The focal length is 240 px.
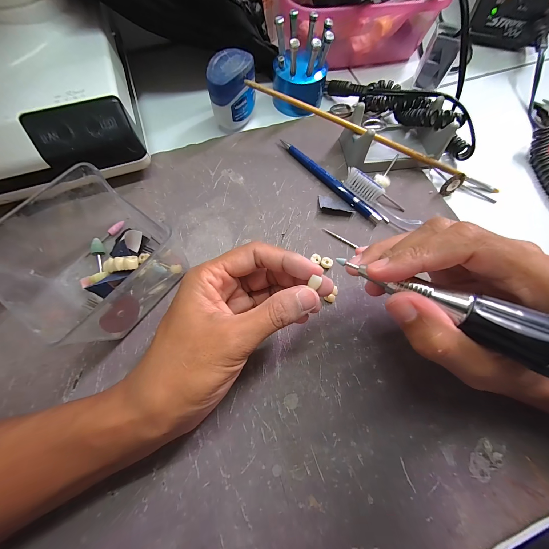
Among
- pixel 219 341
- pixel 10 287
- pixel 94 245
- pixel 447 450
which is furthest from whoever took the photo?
pixel 94 245

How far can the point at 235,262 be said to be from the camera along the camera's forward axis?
0.490ft

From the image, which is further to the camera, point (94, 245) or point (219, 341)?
point (94, 245)

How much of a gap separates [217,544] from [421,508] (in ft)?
0.45

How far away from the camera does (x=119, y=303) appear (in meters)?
0.17

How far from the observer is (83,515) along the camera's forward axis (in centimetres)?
15.2

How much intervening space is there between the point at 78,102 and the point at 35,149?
0.05m

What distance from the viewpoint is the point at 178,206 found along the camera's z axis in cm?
23.2

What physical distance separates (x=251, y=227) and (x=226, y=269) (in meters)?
0.09

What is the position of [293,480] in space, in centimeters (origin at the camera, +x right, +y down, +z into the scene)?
(1.3, 14.1, 16.2)

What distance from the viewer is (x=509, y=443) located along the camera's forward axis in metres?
0.17

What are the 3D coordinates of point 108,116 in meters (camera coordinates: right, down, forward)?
(-0.134, -0.128, 0.191)

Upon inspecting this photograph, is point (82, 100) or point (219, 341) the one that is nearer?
point (219, 341)

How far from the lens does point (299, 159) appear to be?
9.82 inches

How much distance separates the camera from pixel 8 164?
18.3cm

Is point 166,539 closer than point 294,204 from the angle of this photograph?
Yes

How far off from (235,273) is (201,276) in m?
0.02

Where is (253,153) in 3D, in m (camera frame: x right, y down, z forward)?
(-0.022, -0.131, 0.256)

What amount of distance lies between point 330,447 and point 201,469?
3.58 inches

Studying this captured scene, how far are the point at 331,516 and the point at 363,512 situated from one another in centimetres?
2.2

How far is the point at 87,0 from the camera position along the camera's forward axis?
226 millimetres

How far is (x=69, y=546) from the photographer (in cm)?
14.8

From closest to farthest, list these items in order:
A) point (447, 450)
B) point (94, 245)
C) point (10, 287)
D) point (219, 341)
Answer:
point (219, 341) < point (10, 287) < point (447, 450) < point (94, 245)
